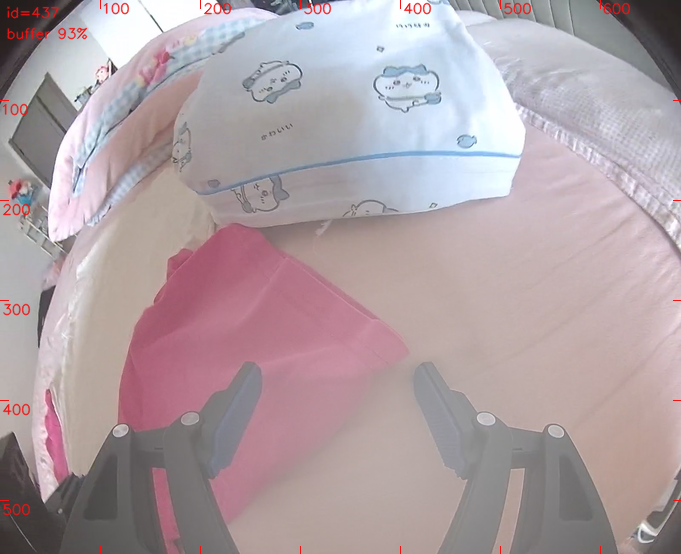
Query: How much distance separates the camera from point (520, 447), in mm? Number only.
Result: 59
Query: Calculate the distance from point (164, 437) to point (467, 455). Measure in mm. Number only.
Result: 91
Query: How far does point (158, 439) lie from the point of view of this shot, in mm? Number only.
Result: 61
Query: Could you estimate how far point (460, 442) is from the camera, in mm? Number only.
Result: 66
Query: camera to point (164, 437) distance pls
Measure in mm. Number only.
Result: 59
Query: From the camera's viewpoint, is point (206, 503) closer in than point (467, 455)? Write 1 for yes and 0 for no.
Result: 1
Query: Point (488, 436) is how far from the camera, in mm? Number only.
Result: 63
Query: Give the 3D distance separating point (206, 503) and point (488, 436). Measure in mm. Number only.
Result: 79
